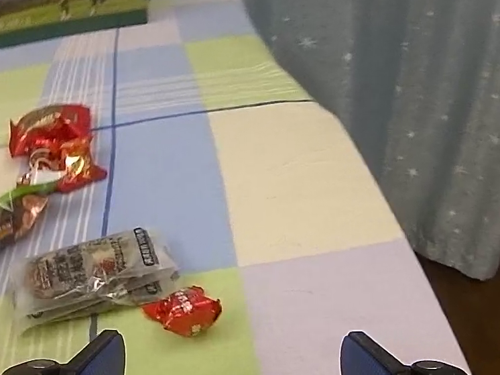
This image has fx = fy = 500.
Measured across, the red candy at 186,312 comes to 28 mm.
